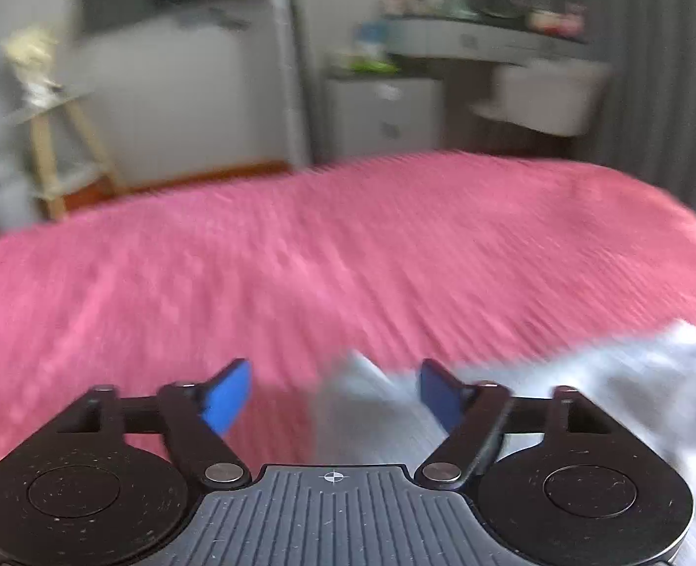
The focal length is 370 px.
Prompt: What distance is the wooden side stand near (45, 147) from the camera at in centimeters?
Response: It's 111.9 cm away.

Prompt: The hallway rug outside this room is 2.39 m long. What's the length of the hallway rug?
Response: 2.39 m long

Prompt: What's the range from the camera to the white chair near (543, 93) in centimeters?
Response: 100.3 cm from the camera.

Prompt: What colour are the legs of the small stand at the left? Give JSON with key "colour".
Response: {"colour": "light tan"}

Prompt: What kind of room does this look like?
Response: It looks like a bedroom, seen from over a bed.

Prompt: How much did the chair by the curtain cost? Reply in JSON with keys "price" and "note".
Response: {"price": null, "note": "can't tell the price from a photo"}

